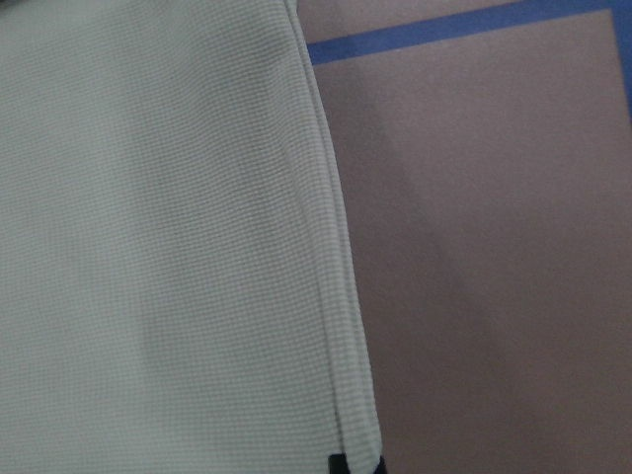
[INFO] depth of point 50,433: 199 mm
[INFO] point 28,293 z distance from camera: 208 mm
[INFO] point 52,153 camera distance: 213 mm
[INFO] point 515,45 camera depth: 186 mm
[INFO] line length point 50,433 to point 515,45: 258 mm
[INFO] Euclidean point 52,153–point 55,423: 122 mm
